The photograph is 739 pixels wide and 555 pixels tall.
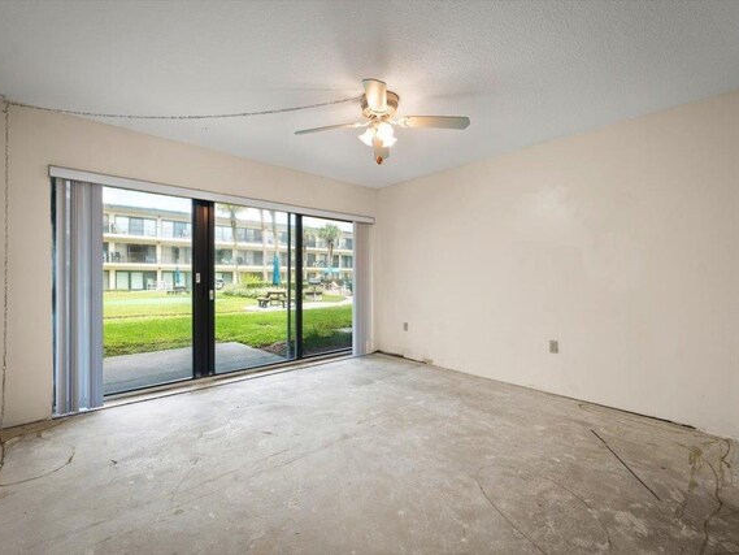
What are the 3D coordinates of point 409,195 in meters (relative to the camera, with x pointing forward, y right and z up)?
(4.95, 0.56, 1.16)

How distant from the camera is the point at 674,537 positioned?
64.5 inches

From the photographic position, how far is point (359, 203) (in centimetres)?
515

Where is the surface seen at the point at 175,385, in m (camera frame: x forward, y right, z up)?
(3.54, -2.02, -1.12)

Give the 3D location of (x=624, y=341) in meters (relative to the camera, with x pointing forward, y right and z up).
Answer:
(3.16, 2.24, -0.56)

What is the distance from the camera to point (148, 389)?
3.39m

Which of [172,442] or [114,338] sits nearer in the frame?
[172,442]

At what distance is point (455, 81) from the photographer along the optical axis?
96.9 inches

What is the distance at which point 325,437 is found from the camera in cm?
255

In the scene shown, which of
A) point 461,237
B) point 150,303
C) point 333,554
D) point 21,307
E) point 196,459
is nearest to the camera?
point 333,554

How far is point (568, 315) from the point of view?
3.50 meters

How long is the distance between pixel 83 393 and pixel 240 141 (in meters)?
2.70

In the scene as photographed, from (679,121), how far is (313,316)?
14.8 ft

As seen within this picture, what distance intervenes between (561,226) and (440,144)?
1460 mm

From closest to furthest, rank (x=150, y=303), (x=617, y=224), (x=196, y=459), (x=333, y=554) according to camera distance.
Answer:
1. (x=333, y=554)
2. (x=196, y=459)
3. (x=617, y=224)
4. (x=150, y=303)

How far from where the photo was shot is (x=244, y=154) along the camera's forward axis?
3807 millimetres

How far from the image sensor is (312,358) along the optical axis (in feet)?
15.9

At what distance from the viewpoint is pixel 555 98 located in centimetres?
272

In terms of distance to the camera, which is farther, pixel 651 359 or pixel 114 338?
pixel 114 338

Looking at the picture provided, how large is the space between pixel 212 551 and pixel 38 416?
91.9 inches

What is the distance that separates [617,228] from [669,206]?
38 centimetres

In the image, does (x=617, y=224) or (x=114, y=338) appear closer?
(x=617, y=224)

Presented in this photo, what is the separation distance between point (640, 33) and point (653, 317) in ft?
7.06
